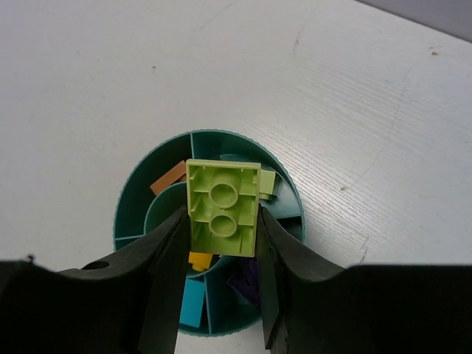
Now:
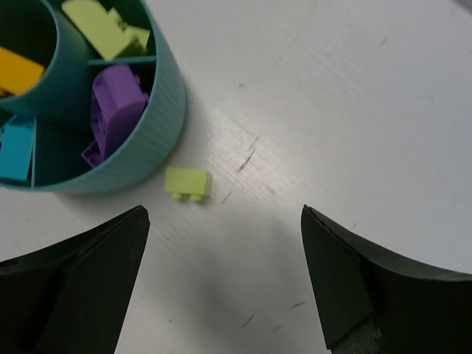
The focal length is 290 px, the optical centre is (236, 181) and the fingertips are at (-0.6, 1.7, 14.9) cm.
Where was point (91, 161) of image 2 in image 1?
[235, 287]
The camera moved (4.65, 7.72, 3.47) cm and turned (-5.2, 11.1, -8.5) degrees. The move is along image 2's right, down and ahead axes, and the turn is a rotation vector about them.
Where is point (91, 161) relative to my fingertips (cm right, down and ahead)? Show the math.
Same point in image 1: (235, 287)
Lens distortion: small
With the camera's turn undone = (235, 287) rotated by (5.2, -11.1, 8.5) degrees = (165, 255)
Parallax in y = 255 - 161 = 94 px
Pixels from centre = 255 - 181 = 74 px
Depth = (focal length * move down - pixels from centre * move ahead) / parallax = (290 * 7.72 - 74 * 3.47) / 94 = (2238.8 - 256.78) / 94 = 1982.02 / 94 = 21.1 cm
Right of the camera: about -10.7 cm
Down from the camera: about -1.5 cm
Offset = (right, down, depth) - fingertips = (-10.7, -1.5, 21.1) - (-0.6, 1.7, 14.9) = (-10.1, -3.2, 6.2) cm
Is that point where the fingertips would close? no
